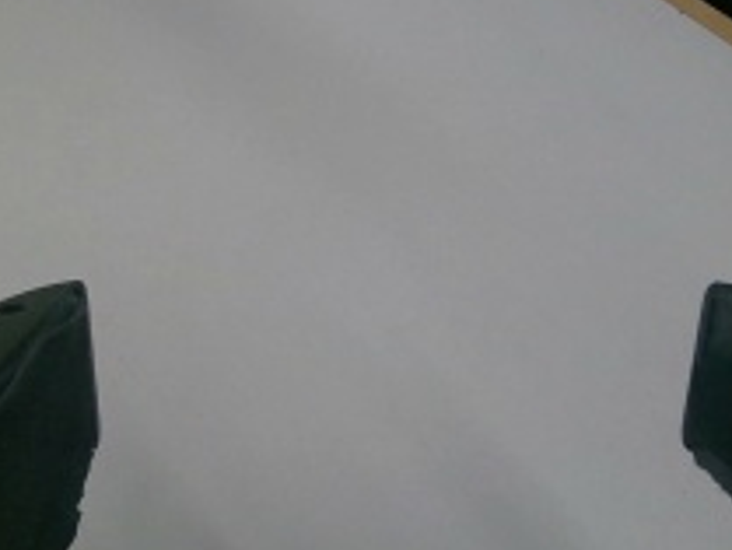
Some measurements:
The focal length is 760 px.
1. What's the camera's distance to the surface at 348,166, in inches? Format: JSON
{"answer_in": 9.4}
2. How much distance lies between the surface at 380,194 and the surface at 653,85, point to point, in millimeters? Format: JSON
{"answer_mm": 174}
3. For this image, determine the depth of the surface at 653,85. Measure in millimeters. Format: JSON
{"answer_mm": 341}
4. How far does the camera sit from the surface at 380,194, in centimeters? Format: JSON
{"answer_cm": 23.3}
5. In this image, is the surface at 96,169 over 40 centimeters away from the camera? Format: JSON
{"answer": false}
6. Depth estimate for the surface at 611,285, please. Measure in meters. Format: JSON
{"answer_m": 0.236}
